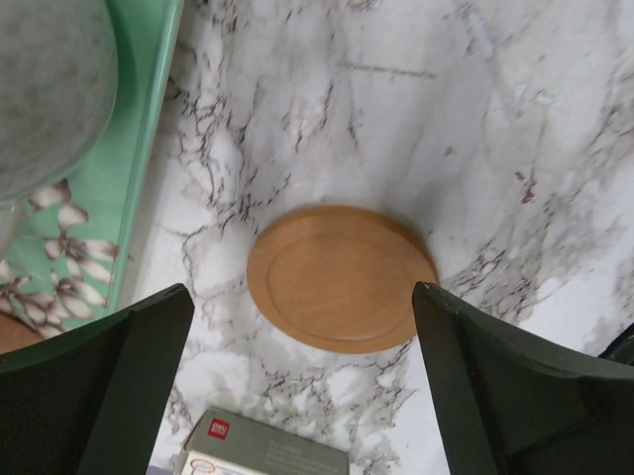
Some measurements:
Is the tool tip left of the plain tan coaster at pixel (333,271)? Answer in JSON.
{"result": true}
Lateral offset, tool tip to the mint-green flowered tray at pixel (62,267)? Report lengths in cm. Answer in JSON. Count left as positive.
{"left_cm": 13.3}
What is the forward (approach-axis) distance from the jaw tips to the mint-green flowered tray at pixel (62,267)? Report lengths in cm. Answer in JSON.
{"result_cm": 4.3}
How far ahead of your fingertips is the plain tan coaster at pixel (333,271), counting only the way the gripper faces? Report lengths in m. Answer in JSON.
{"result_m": 0.021}
